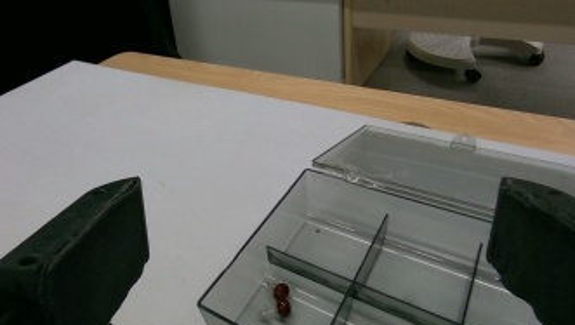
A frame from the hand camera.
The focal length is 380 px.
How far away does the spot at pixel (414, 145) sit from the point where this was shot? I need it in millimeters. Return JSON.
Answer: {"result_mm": 349}
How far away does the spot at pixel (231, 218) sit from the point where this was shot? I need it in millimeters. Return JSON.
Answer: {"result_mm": 302}
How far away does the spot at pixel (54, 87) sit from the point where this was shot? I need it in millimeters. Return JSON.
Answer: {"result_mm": 551}
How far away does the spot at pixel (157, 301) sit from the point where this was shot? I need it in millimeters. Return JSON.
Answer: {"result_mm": 247}
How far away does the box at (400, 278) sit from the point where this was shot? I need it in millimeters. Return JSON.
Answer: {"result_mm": 240}
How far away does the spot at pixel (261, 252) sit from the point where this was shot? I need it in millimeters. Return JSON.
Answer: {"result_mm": 238}
